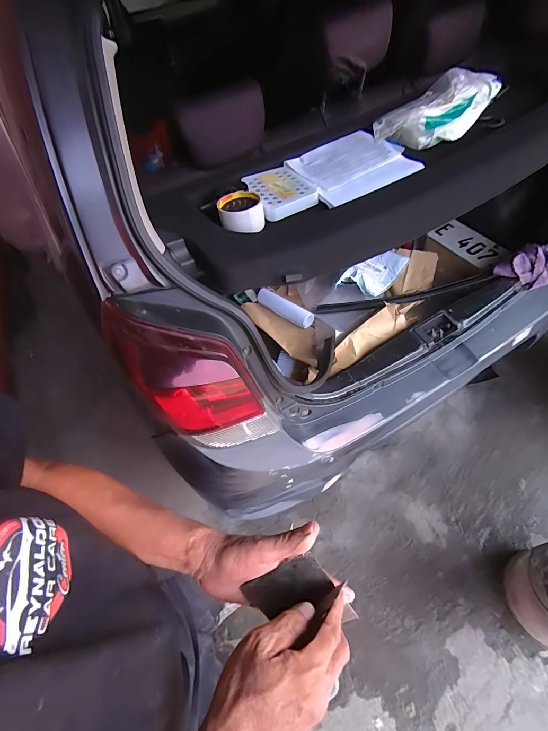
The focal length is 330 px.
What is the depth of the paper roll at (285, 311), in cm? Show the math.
Endpoints: (257, 293), (313, 324)
Physical size ≈ 20.6 cm
Size in the image = √((313 - 257)² + (324 - 293)²) = 64 px
Distance from the camera = focal length × physical size / size in the image = 330 × 20.6 / 64 = 106.2 cm
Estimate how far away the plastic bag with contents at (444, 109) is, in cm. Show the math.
Endpoints: (395, 143), (494, 75)
Physical size ≈ 26.6 cm
Size in the image = √((494 - 395)² + (143 - 75)²) = 120 px
Distance from the camera = focal length × physical size / size in the image = 330 × 26.6 / 120 = 73.2 cm
